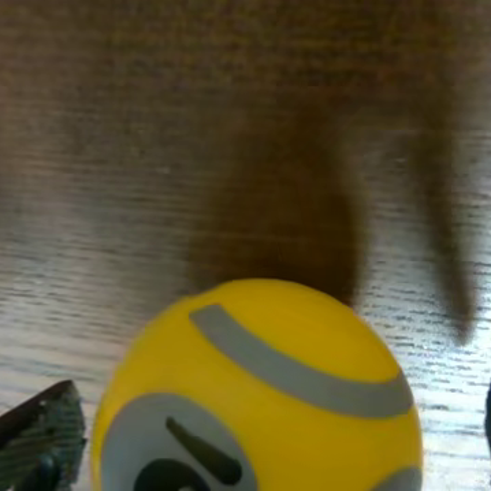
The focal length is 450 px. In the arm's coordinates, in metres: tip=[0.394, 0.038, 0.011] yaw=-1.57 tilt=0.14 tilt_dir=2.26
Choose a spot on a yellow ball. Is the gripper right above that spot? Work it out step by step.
Yellow ball: at (256, 401)
Where the gripper would land: (281, 335)
Gap right in the image ≈ 0.000 m
Gap up in the image ≈ 0.027 m (measured in the arm's xy plane; from this camera angle, the point appears below the landing spot)
Image right, in the arm's axes = (cos(yaw), sin(yaw)) = (cos(-1.57), sin(-1.57)) = (0.001, -1.000)
Image up, in the arm's axes = (-sin(yaw), cos(yaw)) = (1.000, 0.001)
Move = gap right × image right + gap up × image up = 0.000 × (0.001, -1.000) + 0.027 × (1.000, 0.001) = (0.027, 0.000) m
Goal = tip + move = (0.394, 0.038) + (0.027, 0.000) = (0.421, 0.038) m
Distance to move = √(0.027² + 0.000²) = 0.027 m
Lined up (within 0.02 m)? 0.027 ≥ 0.02, so no
